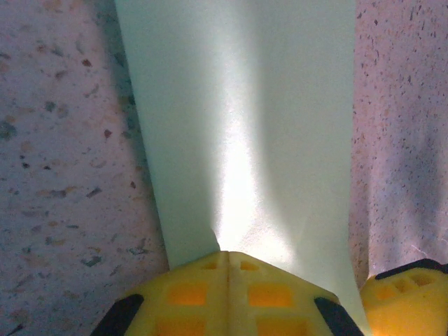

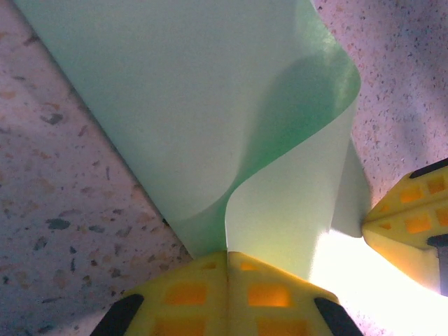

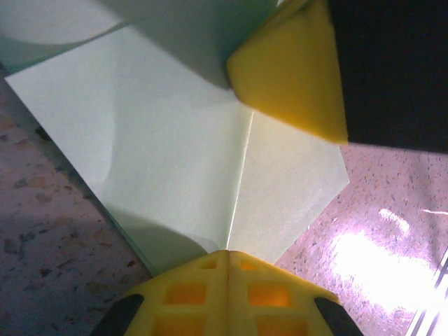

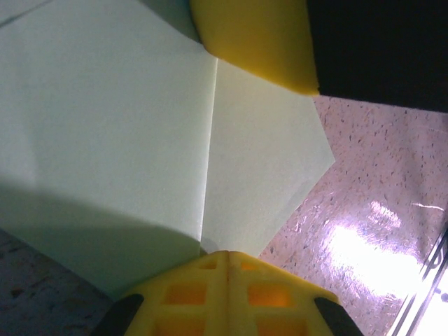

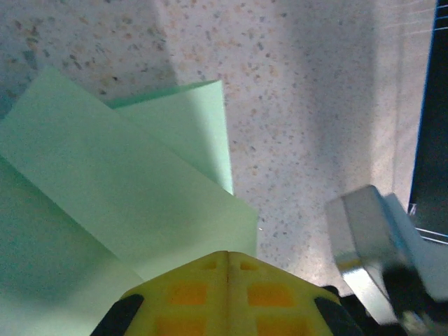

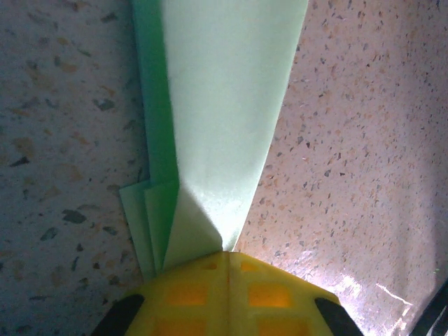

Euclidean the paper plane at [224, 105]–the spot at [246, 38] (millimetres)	20
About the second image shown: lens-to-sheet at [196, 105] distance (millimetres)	85
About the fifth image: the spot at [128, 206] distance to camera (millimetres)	89
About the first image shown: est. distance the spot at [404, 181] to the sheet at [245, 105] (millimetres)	146
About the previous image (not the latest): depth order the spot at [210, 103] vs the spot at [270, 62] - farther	spot at [270, 62]
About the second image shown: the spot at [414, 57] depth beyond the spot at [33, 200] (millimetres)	97
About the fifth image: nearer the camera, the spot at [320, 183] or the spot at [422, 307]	spot at [422, 307]
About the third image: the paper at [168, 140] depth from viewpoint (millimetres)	78
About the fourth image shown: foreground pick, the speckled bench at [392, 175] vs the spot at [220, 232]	spot at [220, 232]
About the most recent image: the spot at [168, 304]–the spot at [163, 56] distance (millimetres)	58
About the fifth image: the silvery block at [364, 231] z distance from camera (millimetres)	101
